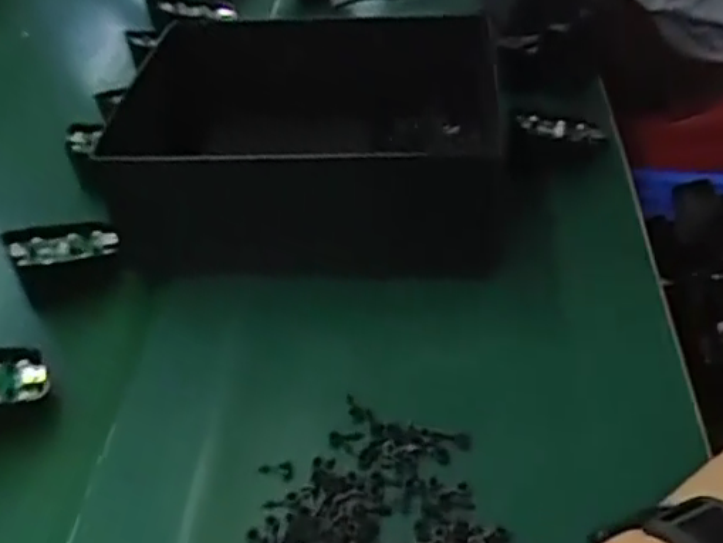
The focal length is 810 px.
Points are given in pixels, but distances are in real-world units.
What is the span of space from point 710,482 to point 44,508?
312mm

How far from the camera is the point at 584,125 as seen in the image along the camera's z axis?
56.2cm

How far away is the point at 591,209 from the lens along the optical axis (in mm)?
514

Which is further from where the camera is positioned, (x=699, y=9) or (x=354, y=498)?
(x=699, y=9)

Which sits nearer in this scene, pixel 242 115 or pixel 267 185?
pixel 267 185

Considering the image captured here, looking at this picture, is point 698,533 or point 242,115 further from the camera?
point 242,115

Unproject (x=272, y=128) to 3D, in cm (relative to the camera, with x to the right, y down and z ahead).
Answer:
(-6.5, -10.3, 58.4)

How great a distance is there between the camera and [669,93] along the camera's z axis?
968mm

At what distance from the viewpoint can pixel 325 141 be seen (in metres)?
0.577

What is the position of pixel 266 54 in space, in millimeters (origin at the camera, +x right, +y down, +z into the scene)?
(-66, -149, 556)

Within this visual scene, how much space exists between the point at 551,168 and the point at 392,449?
0.227 meters

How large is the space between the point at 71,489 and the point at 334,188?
0.210 meters

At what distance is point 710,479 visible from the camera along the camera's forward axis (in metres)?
0.328

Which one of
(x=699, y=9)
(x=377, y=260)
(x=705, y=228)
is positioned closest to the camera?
(x=377, y=260)

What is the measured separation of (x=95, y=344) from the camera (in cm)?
46.7

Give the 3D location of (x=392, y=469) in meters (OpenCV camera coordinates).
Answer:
(0.015, 0.095, 0.388)

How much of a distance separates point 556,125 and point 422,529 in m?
0.308

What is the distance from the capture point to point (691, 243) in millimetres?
729

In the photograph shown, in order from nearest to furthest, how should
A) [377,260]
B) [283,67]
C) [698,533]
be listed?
1. [698,533]
2. [377,260]
3. [283,67]

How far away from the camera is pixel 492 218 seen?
47.9cm

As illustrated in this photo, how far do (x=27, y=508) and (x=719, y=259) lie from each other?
0.595 meters

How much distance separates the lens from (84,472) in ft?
1.364

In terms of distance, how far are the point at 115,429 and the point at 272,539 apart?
0.120 m
